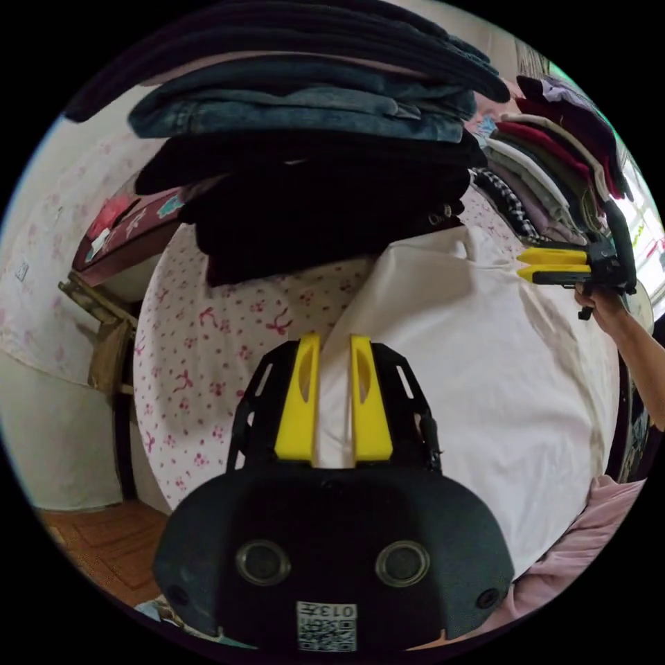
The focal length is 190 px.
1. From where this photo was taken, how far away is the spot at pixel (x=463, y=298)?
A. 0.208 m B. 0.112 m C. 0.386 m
A
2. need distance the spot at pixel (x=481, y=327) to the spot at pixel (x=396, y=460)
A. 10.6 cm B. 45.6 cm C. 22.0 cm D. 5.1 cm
C
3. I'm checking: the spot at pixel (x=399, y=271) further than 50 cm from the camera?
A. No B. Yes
A
